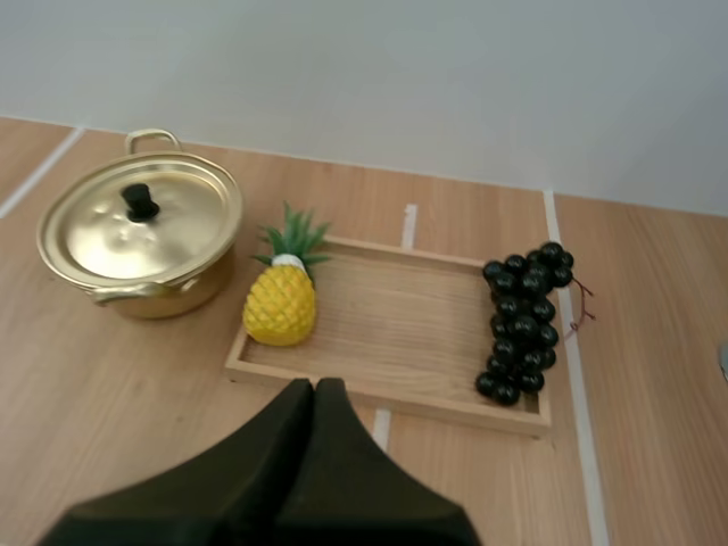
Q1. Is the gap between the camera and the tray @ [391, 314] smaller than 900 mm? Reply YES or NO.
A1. YES

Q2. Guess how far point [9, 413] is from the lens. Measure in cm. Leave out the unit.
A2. 36.4

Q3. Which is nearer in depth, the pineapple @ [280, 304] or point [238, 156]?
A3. pineapple @ [280, 304]

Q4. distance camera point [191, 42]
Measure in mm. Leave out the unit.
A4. 490

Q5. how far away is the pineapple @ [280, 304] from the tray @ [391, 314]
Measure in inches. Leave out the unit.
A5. 4.9

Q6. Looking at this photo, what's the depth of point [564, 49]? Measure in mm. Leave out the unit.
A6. 416

